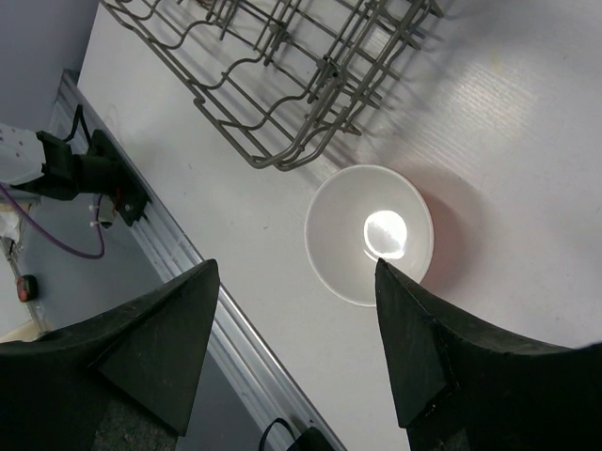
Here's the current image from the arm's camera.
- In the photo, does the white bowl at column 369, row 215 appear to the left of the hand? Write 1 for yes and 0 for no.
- 0
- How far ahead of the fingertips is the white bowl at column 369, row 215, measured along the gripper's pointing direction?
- 154 millimeters.
